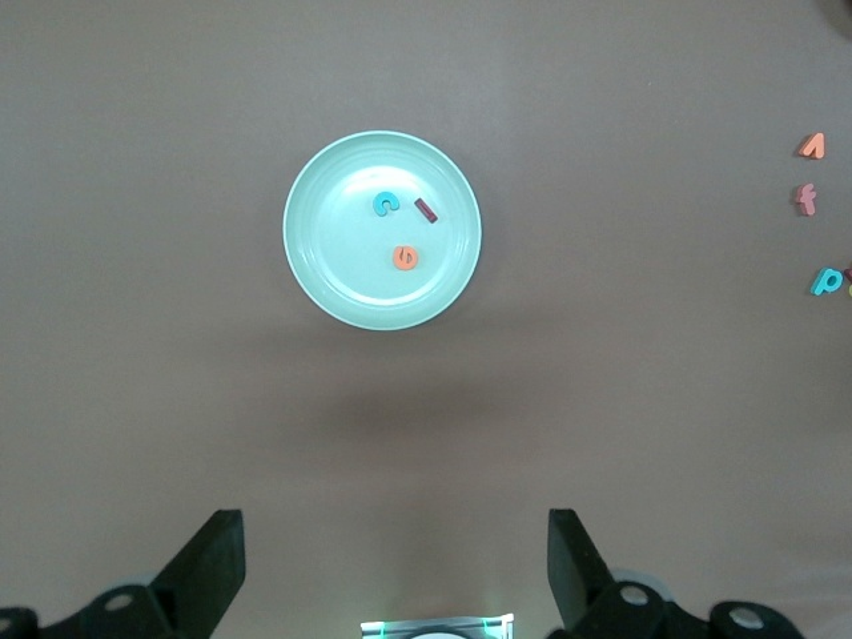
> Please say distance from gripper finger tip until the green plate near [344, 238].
It's 40 cm.
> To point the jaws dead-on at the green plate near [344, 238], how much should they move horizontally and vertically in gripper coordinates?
The gripper should go 8 cm to the left and 12 cm up.
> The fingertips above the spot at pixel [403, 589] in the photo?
Yes.
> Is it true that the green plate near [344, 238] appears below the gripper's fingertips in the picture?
No.
